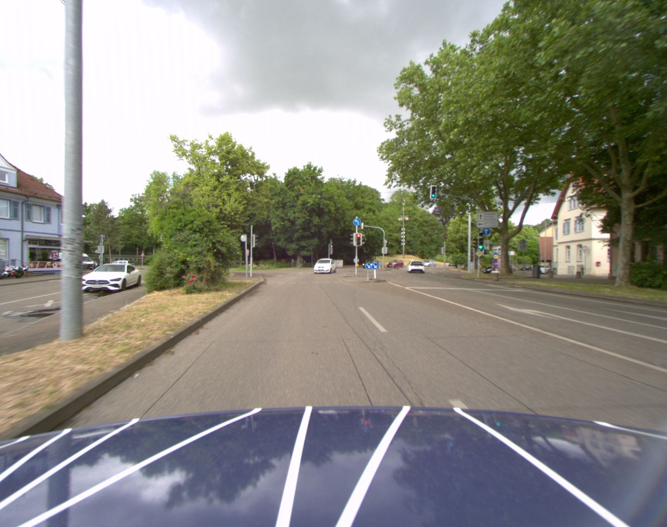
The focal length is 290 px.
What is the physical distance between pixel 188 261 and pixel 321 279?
11.9m

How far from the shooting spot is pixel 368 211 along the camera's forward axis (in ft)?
190

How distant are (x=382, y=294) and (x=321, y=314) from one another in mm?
4773

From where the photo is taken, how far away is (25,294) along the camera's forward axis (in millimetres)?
13063

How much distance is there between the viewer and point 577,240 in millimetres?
39797

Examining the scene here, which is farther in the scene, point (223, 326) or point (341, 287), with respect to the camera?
point (341, 287)

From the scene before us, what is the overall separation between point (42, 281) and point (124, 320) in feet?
66.7

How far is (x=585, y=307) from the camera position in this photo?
10.7 meters

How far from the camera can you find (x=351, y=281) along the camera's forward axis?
65.3ft

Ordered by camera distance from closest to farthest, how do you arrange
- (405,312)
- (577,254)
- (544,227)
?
(405,312), (577,254), (544,227)

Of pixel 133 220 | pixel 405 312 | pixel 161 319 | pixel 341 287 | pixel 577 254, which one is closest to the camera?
pixel 161 319

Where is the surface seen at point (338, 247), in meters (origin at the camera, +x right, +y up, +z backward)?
(0.66, 3.16, -57.95)

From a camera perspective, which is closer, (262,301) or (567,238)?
(262,301)

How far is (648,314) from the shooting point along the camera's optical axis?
32.1ft

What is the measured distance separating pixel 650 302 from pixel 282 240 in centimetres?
4112

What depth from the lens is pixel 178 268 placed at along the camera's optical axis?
10.8 meters

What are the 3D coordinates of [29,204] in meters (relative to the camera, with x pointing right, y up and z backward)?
(-27.56, 5.31, -23.74)

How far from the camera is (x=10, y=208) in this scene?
22.5 metres

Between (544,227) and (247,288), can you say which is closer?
(247,288)

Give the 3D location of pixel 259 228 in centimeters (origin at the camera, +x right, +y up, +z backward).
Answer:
(-1498, 697, -5588)

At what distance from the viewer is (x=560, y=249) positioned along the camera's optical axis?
144ft

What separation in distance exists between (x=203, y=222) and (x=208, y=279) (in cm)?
240

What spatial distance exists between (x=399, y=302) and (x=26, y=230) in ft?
108
